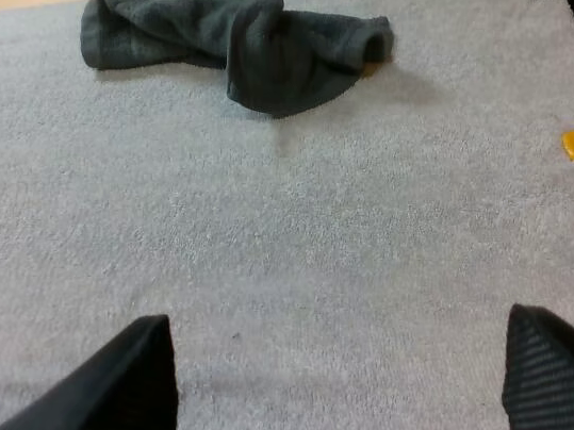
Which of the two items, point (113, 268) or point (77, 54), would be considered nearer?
point (113, 268)

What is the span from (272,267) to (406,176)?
11.7 centimetres

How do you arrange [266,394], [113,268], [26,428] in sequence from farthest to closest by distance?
[113,268]
[266,394]
[26,428]

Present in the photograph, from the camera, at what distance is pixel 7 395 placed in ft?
1.28

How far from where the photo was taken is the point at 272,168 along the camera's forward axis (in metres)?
0.48

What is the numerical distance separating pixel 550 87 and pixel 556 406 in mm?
443

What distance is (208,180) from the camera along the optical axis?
48.7 cm

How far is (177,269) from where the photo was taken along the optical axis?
0.43 meters

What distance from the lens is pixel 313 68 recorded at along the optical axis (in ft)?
1.73

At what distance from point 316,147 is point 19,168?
24.5cm

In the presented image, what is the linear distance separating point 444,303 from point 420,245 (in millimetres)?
47

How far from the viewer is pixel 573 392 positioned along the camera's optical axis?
0.300 feet

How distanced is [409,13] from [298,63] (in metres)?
0.14

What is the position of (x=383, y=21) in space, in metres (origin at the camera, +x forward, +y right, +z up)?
(0.551, 0.082, 0.165)

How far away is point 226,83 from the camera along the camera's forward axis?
0.57 meters

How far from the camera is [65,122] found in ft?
1.87

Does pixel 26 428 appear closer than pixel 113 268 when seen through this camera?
Yes

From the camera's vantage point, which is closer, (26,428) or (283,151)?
(26,428)

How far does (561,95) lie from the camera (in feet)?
1.58

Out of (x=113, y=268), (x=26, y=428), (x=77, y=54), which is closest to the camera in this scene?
(x=26, y=428)

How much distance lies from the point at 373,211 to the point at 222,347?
136 mm

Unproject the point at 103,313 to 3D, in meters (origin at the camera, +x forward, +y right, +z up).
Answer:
(0.418, -0.116, -0.063)

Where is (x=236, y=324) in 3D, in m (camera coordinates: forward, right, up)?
(0.394, -0.030, -0.066)
